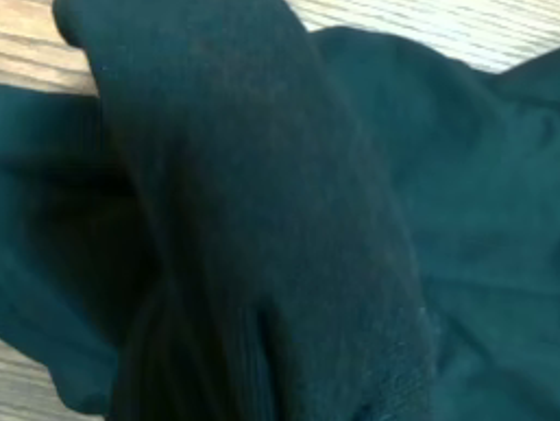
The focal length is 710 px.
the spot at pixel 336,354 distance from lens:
9.7 cm
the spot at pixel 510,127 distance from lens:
33.2 cm
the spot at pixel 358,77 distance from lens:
32.4 cm
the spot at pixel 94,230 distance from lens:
29.8 cm
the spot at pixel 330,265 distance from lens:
10.4 cm
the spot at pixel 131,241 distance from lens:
29.7 cm
